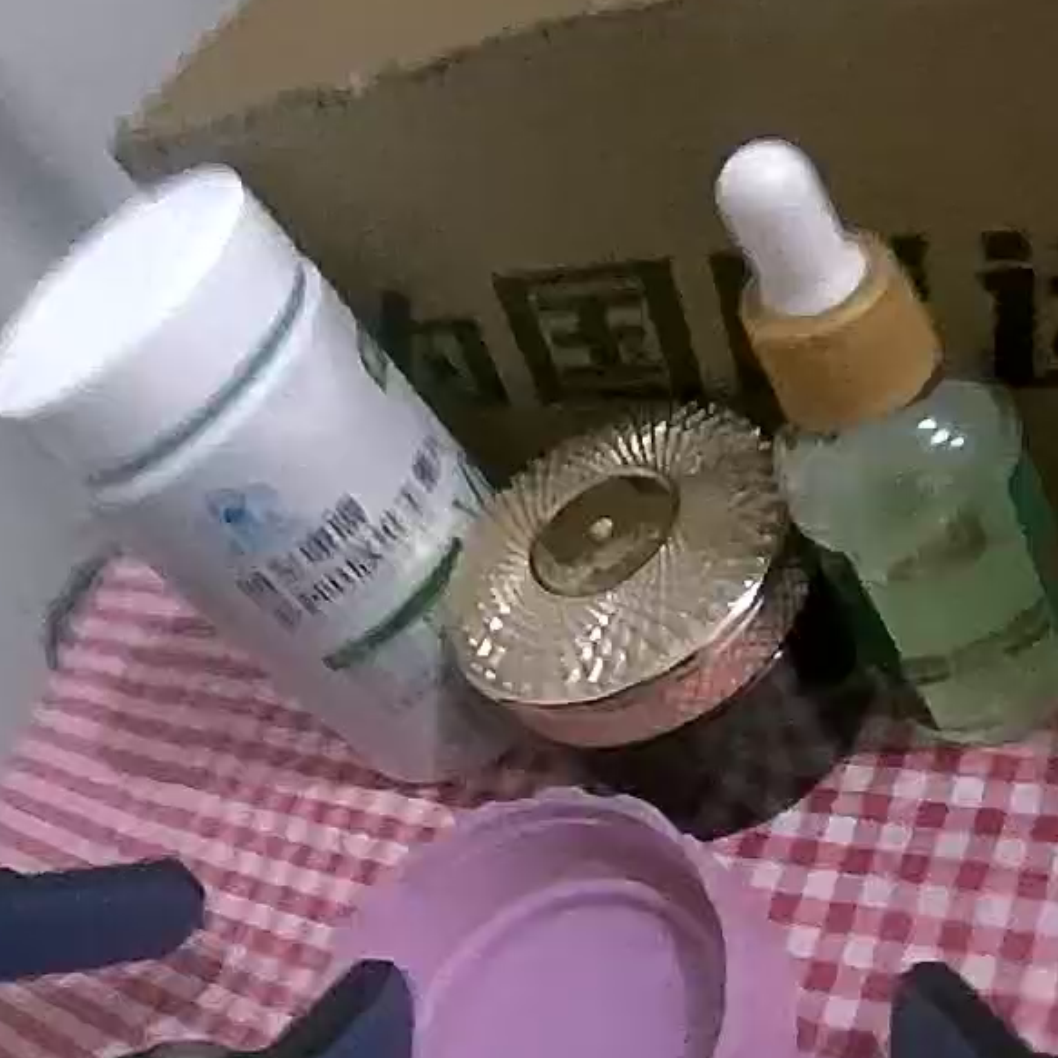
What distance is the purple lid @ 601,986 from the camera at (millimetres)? It's 164 mm away.
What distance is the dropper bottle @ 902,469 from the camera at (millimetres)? It's 157 mm away.
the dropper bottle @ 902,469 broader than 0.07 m No
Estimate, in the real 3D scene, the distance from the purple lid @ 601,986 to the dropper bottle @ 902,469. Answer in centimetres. I'd say 7.1 cm.
